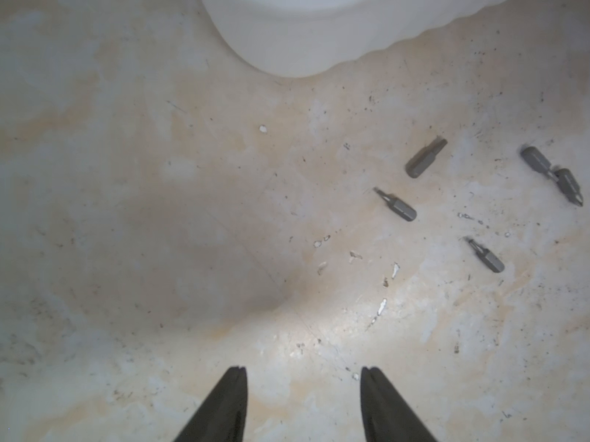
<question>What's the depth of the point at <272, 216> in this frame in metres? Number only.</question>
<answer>0.133</answer>
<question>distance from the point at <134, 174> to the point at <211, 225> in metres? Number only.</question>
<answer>0.045</answer>
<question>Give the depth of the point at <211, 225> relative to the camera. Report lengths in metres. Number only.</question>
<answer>0.131</answer>
